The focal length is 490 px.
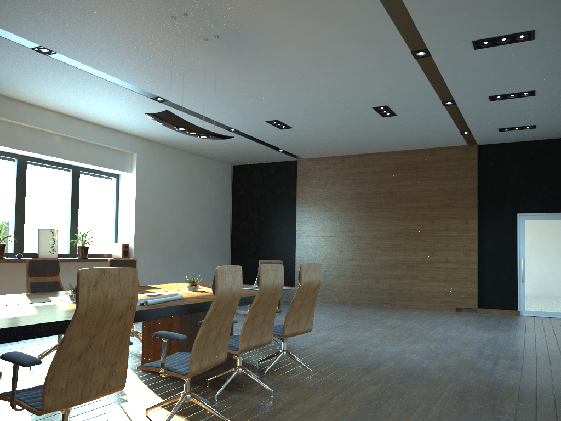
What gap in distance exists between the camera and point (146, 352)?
16.3 feet

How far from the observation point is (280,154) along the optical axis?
12.2 m

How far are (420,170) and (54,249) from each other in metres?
8.04

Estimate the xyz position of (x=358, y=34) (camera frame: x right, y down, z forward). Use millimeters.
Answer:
(881, -2251, 5517)

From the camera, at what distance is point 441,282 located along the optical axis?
431 inches

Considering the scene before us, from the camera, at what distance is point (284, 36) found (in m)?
5.59

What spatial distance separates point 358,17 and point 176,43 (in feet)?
7.19

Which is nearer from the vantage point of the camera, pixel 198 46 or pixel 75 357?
pixel 75 357

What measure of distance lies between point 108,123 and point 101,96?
1.74 m

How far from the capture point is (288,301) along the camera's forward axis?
12539mm

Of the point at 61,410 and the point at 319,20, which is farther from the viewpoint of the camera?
the point at 319,20

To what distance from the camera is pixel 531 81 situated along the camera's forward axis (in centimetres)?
688

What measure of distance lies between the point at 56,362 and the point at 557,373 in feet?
16.3

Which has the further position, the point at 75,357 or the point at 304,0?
the point at 304,0

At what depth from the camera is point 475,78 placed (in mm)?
6808

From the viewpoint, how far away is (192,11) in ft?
16.5

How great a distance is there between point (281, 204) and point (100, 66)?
7.10 metres

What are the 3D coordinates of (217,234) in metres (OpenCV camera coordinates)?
(-1.73, 0.04, 13.23)

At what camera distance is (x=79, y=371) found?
8.43ft

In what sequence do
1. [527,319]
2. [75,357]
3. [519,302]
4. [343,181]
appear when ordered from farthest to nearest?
[343,181]
[519,302]
[527,319]
[75,357]

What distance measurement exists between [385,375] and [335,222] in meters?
7.49

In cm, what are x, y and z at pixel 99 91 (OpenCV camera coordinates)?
(-284, -222, 764)

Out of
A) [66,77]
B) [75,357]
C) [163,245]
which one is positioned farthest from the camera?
[163,245]
